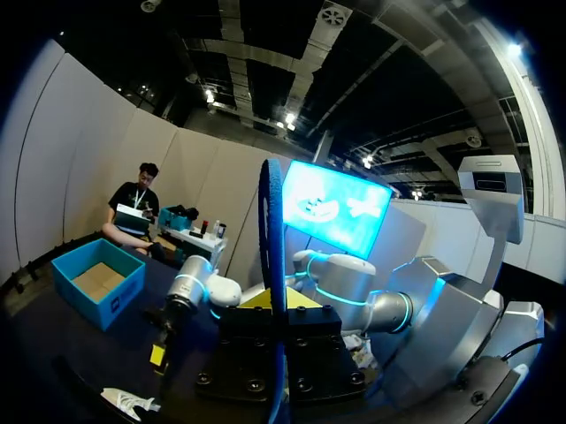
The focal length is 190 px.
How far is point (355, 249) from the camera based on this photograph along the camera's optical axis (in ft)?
4.924

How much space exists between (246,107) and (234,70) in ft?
5.778

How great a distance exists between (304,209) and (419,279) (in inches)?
56.00

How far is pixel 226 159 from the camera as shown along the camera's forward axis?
229.6 centimetres

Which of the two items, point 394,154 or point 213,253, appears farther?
point 394,154

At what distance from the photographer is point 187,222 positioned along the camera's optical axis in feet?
6.097

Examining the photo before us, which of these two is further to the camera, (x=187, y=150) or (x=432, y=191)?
(x=432, y=191)

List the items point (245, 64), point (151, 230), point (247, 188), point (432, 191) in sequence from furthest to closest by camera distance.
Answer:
1. point (432, 191)
2. point (245, 64)
3. point (247, 188)
4. point (151, 230)

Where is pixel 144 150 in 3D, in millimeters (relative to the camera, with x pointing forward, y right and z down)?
(1994, -1924, -926)

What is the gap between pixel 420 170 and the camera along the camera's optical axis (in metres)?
4.804

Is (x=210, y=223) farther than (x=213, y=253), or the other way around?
(x=210, y=223)

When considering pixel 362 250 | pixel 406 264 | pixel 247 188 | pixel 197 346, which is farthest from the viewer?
pixel 247 188

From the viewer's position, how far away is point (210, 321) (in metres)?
0.705

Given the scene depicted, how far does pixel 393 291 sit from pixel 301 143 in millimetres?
6707

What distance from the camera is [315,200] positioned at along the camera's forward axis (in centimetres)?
174.0

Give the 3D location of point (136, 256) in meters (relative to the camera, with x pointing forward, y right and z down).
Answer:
(0.855, -0.867, 0.242)

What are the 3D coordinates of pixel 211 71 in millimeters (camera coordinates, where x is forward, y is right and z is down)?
(3909, -2001, -4159)

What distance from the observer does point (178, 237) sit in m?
1.889

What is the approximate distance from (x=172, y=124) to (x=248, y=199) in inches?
66.39

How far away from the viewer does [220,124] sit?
20.690 ft

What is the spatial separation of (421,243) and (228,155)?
2954 mm

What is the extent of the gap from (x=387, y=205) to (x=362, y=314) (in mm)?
1281

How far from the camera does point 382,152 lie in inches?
202.46
